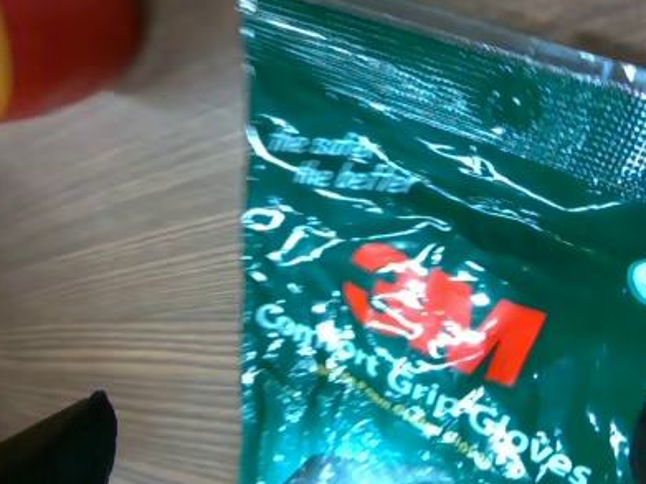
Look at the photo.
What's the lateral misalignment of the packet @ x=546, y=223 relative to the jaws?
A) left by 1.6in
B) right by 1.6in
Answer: B) right by 1.6in
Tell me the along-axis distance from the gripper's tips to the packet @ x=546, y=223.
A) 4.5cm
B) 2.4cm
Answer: A) 4.5cm
